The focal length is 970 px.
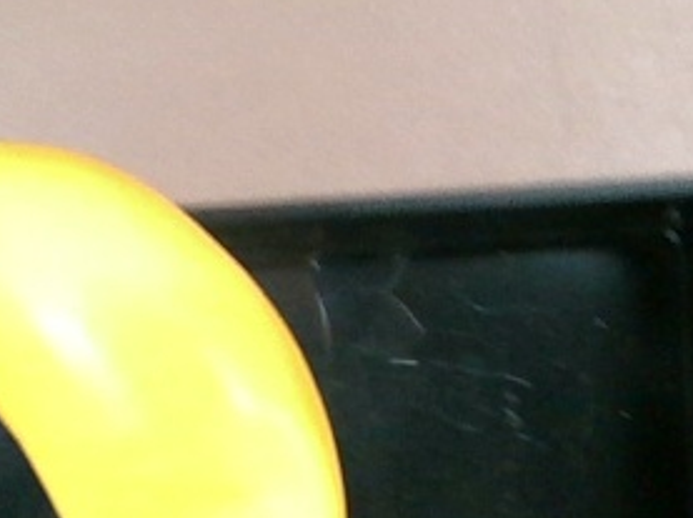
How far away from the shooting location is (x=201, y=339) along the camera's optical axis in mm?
122

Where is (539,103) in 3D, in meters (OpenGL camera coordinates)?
(0.059, 0.048, -0.303)

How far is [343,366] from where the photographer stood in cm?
30.0

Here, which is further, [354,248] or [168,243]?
[354,248]

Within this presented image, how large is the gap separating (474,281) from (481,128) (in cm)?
4.7

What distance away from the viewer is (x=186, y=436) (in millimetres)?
120

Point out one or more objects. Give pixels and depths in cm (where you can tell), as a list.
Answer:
- box wall [569, 206]
- banana [143, 419]: 12.0 cm

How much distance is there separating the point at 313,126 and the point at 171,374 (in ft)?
0.623

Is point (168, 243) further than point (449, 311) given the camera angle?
No

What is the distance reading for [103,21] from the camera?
0.984ft

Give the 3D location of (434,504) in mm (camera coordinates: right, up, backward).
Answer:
(27, -76, -301)

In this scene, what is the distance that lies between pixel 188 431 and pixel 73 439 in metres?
0.015

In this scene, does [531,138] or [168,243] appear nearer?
[168,243]

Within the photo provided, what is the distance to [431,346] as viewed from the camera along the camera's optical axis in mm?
300

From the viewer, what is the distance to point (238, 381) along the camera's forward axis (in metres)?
0.122

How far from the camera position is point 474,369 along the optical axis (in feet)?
0.987

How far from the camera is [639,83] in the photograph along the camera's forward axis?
303 mm

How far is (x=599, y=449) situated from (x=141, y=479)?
0.211 meters
